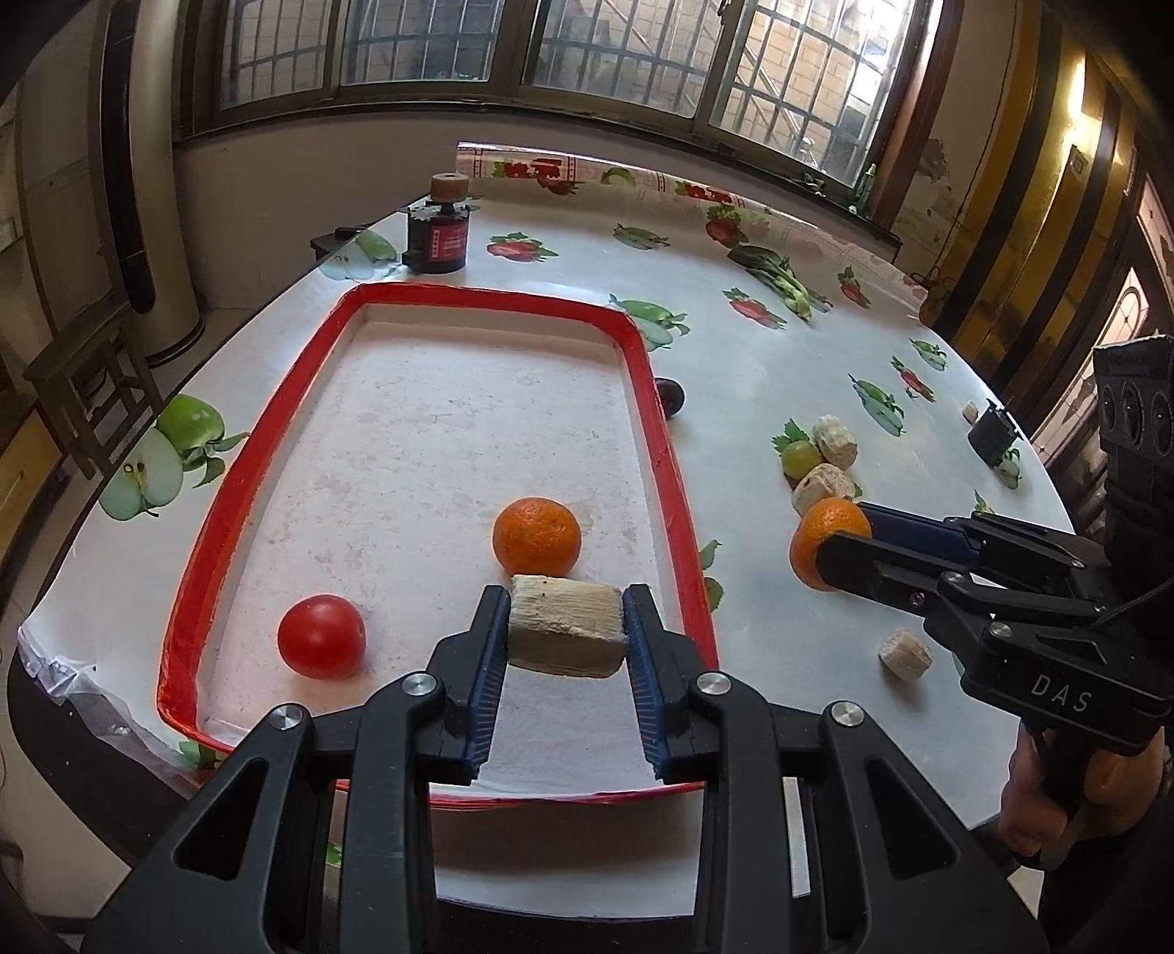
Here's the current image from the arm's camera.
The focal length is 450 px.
The width across the beige chunk at pixel (564, 624) works out to three centimetres.
From the red-rimmed white tray at pixel (430, 405) to the beige chunk at pixel (564, 624) it is eighteen centimetres.
